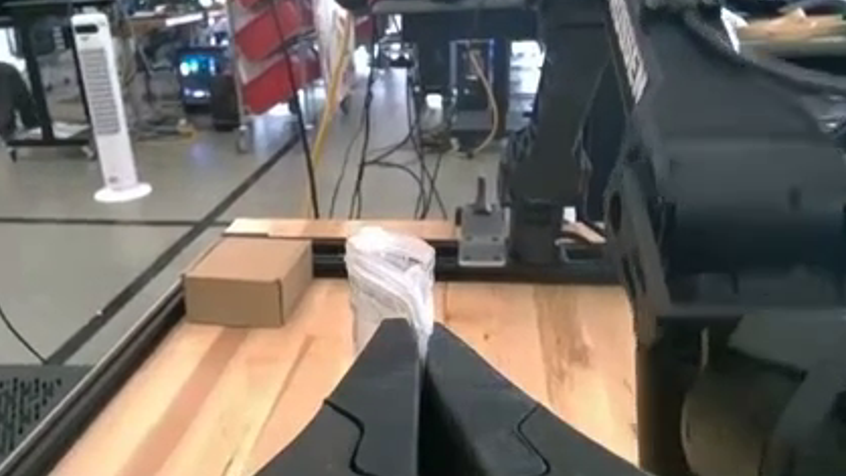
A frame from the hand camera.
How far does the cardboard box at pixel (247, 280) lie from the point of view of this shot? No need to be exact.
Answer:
The cardboard box at pixel (247, 280) sits about 64 centimeters away.
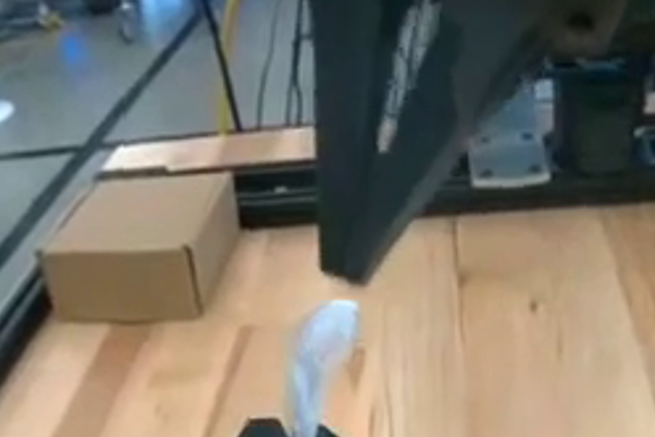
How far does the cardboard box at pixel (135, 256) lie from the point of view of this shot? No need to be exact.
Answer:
The cardboard box at pixel (135, 256) sits about 53 centimeters away.
